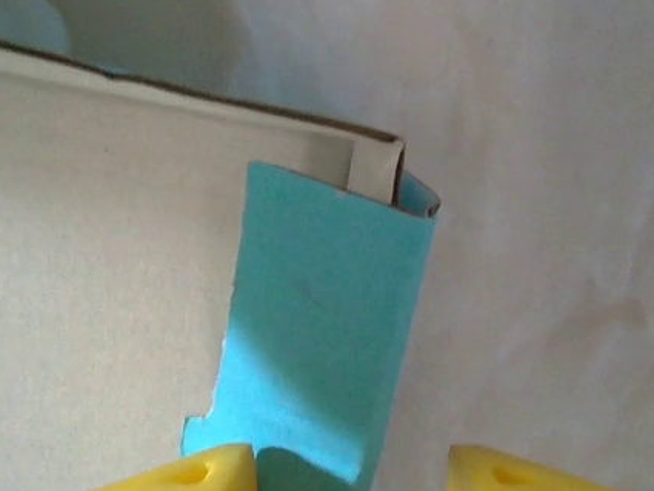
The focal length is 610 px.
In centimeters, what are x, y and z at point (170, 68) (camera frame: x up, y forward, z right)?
(2.6, 9.0, -2.3)

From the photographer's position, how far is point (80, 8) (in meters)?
0.085

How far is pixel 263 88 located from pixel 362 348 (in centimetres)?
4.3

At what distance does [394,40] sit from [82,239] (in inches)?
2.30

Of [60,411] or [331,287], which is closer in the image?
[331,287]

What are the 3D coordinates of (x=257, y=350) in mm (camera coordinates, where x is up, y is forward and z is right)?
(-15, 87, -10)

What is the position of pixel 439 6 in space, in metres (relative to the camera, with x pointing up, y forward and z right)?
(0.037, 0.093, 0.018)

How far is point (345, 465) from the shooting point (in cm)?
8.3

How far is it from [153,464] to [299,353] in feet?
0.171

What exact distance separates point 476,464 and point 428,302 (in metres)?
0.038

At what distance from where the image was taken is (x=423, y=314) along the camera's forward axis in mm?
115

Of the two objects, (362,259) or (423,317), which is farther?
(423,317)

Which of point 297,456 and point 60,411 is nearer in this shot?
point 297,456

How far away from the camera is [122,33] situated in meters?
0.087

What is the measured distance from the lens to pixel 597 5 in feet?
0.321

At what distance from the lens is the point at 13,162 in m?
0.091

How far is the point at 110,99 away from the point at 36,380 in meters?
0.051

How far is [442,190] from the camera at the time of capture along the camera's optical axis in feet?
0.346

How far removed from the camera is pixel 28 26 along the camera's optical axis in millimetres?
85

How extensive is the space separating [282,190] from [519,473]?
0.159ft

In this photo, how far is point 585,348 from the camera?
125 millimetres
